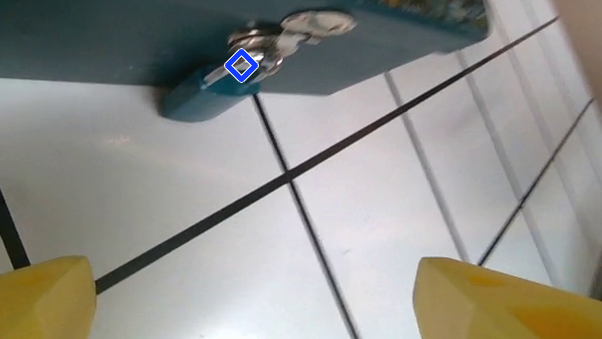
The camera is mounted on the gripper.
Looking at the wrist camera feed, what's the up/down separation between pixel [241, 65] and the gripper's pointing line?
Up by 28 mm
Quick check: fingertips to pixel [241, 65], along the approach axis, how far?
52 mm
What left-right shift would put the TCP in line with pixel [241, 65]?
Left by 4 mm
